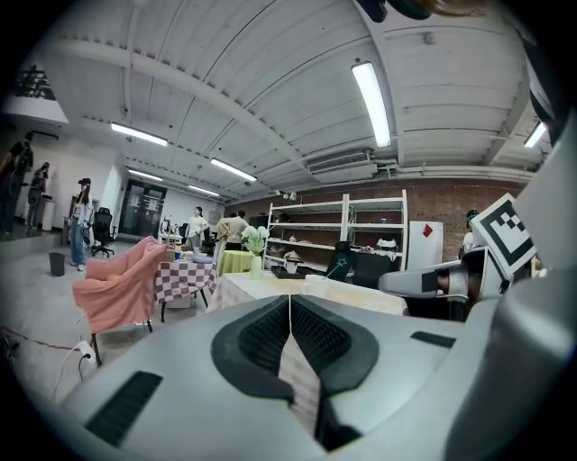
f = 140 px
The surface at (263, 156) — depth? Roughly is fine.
approximately 289 centimeters
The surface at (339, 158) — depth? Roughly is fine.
approximately 228 centimeters
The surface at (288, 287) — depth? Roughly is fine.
approximately 63 centimeters
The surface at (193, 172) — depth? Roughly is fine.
approximately 376 centimeters
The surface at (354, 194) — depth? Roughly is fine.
approximately 284 centimeters
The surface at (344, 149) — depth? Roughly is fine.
approximately 226 centimeters
